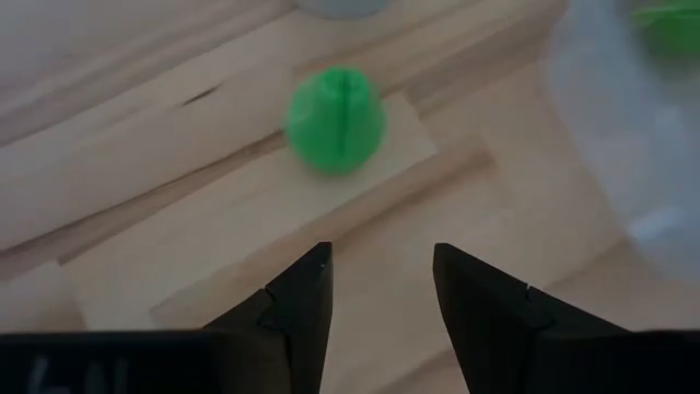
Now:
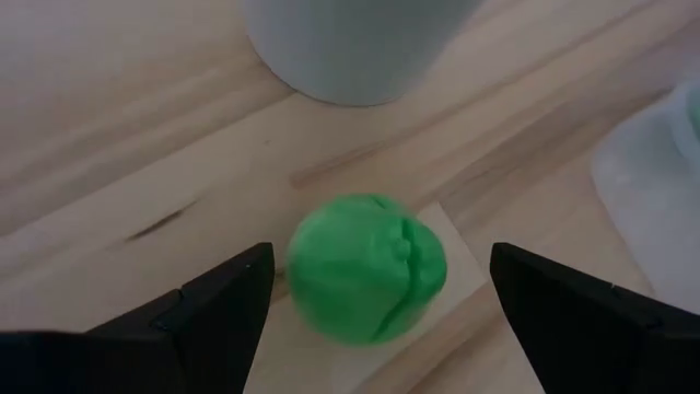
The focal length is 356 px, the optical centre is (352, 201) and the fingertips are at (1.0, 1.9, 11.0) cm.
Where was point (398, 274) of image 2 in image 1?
[333, 96]
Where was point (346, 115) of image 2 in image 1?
[335, 25]
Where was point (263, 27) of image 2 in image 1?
out of view
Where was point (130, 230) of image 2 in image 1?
[184, 98]
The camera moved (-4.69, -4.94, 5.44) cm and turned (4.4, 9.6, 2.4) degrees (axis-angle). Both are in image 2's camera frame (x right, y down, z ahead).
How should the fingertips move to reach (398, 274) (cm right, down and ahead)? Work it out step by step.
Same point in image 1: (333, 96)
Lens distortion: small
Without the rotation = (333, 96) rotated by (-4.4, -9.6, -2.4) degrees = (269, 125)
Shift in y = 125 - 274 = -149 px
Pixels from centre = 125 - 201 = -76 px
Depth = (focal length * move down - pixels from centre * move ahead) / shift = (356 * (-4.94) - (-76) * 5.44) / (-149) = (-1758.64 - (-413.44)) / (-149) = -1345.2 / (-149) = 9.0 cm
Right of the camera = (x - centre x) * depth / focal length = (398 - 352) * 9.0 / 356 = 1.2 cm
Down from the camera = (y - centre y) * depth / focal length = (274 - 201) * 9.0 / 356 = 1.8 cm
Offset = (right, down, depth) - fingertips = (1.2, 1.8, 9.0) - (1.0, 1.9, 11.0) = (0.2, -0.1, -2.0) cm
Would closing now pinch that exact spot? yes
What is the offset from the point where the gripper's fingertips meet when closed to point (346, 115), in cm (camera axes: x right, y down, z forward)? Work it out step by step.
Same point in image 1: (335, 25)
Lens distortion: small
Without the rotation = (335, 25) rotated by (-4.4, -9.6, -2.4) degrees = (269, 56)
Shift in x = 269 - 346 = -77 px
Pixels from centre = 269 - 352 = -83 px
Depth = (focal length * move right - pixels from centre * move ahead) / shift = (356 * (-4.69) - (-83) * 5.44) / (-77) = (-1669.64 - (-451.52)) / (-77) = -1218.12 / (-77) = 15.8 cm
Right of the camera = (x - centre x) * depth / focal length = (346 - 352) * 15.8 / 356 = -0.3 cm
Down from the camera = (y - centre y) * depth / focal length = (115 - 201) * 15.8 / 356 = -3.8 cm
Offset = (right, down, depth) - fingertips = (-0.3, -3.8, 15.8) - (1.0, 1.9, 11.0) = (-1.3, -5.7, 4.8) cm
Would closing now pinch that exact spot? no
